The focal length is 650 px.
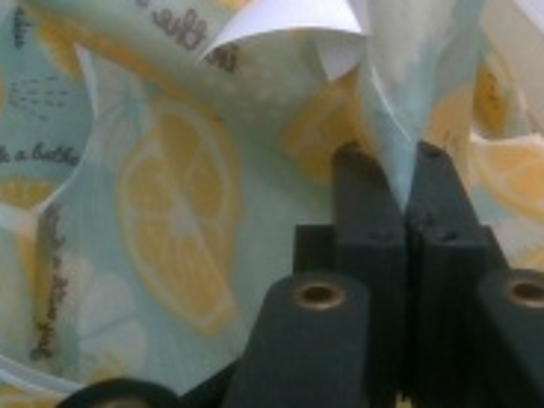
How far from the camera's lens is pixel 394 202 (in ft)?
0.283

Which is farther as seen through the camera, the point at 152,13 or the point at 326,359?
the point at 152,13

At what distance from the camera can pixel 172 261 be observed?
14.7 centimetres

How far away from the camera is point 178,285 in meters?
0.146

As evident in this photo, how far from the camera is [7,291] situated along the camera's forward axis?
17.8 centimetres

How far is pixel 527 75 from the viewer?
24.6cm

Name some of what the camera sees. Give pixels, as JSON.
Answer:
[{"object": "small white label", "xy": [291, 16]}]

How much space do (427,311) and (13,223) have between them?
0.452 feet

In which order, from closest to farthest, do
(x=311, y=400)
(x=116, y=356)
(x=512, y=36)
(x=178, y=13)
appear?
(x=311, y=400)
(x=178, y=13)
(x=116, y=356)
(x=512, y=36)

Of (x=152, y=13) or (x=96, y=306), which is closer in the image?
(x=152, y=13)

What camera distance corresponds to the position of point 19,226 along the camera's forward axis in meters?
0.183

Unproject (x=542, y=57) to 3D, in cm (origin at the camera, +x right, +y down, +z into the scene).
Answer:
(11.2, -6.0, 25.2)

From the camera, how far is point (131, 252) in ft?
0.509

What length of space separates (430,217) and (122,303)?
0.095 meters

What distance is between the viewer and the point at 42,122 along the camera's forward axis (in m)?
0.191

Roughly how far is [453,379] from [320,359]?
26 millimetres

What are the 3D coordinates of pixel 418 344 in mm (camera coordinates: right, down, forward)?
(18, 17, 78)
